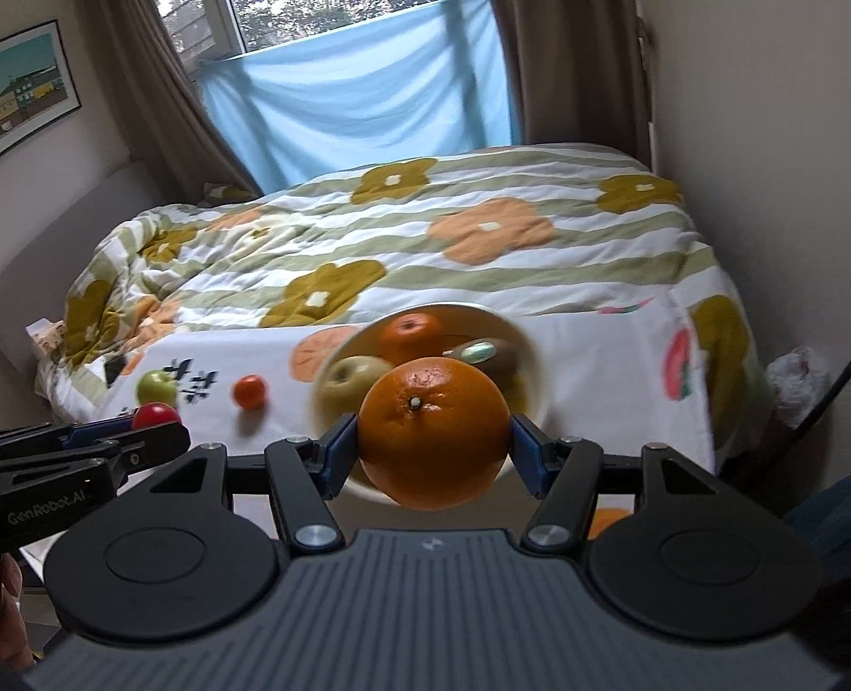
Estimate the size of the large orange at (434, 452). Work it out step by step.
Actual size: about 5.1 cm
Edge pixels: (434, 357), (434, 509)
Size in the image = 509 - 357 = 152 px
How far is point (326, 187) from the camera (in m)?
1.286
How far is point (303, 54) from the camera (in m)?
1.280
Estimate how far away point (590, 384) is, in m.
0.314
